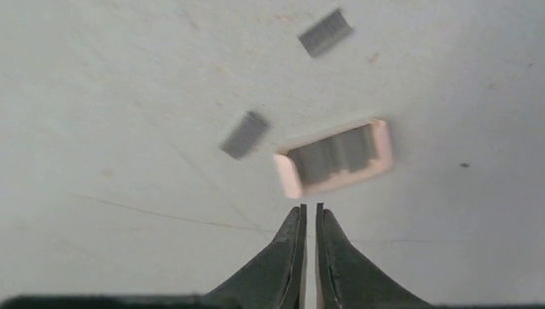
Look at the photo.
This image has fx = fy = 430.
How much farther pixel (252,238) is than pixel (429,63) from the camera: 0.038 meters.
Measured point to point, pixel (1,69) and pixel (385,293) are 0.229 meters apart.
Pixel (145,243) and pixel (429,63) sit about 0.203 meters from each other.
Seen from the camera, pixel (322,120) lies at a depth of 0.248 meters.
The additional distance from the camera to pixel (420,270), beyond pixel (1,69), is 0.066 meters.
The camera depth at pixel (385,293) is 0.076 meters.
The range from the camera to pixel (145,243) is 0.273 meters.
